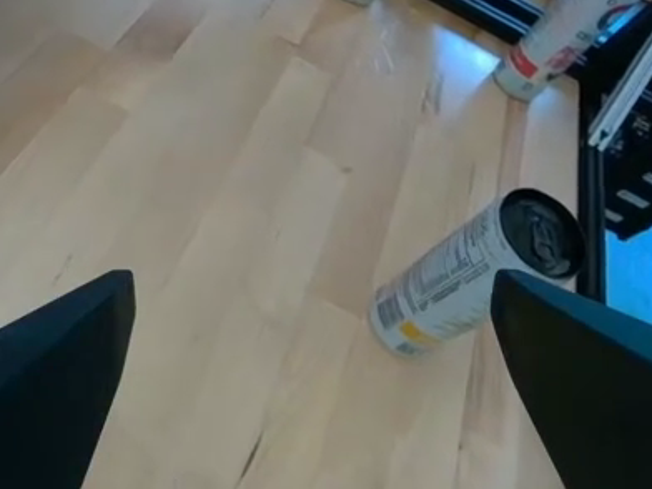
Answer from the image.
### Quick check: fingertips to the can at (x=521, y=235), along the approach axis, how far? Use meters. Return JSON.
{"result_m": 0.165}

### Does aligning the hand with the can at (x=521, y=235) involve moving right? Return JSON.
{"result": true}

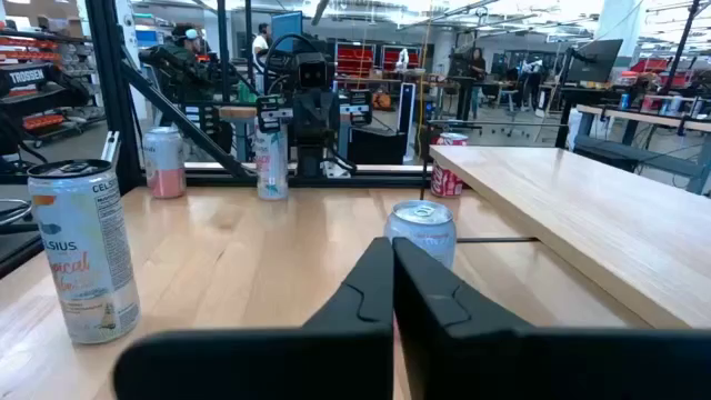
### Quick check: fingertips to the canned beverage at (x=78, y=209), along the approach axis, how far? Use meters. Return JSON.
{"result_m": 0.157}

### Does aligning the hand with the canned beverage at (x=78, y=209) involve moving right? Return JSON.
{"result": false}

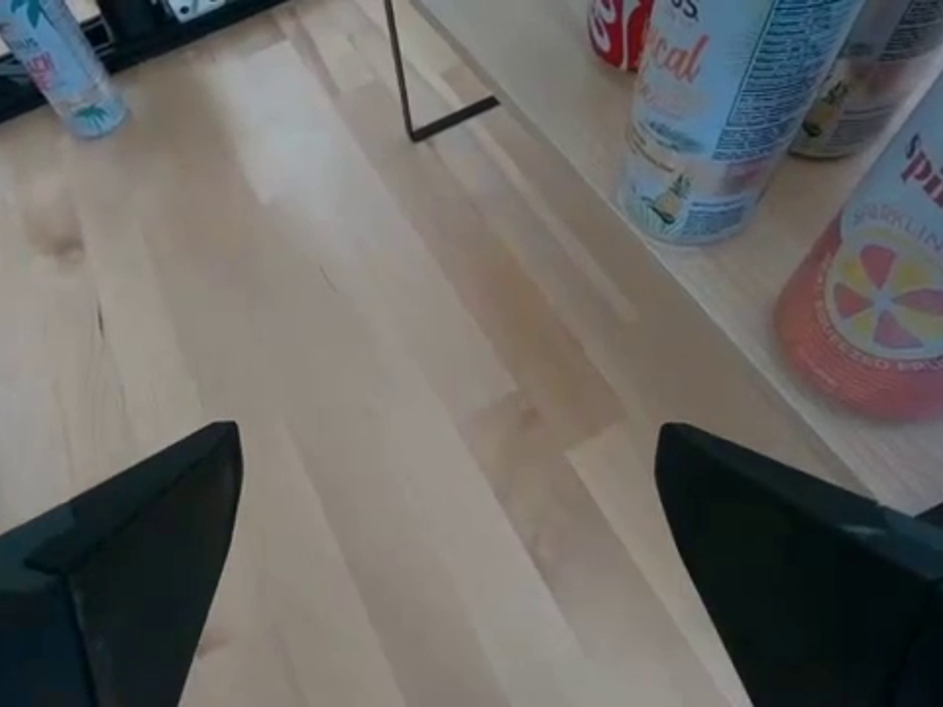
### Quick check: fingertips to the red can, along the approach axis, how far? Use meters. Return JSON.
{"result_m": 0.228}

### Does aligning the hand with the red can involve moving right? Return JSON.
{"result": true}

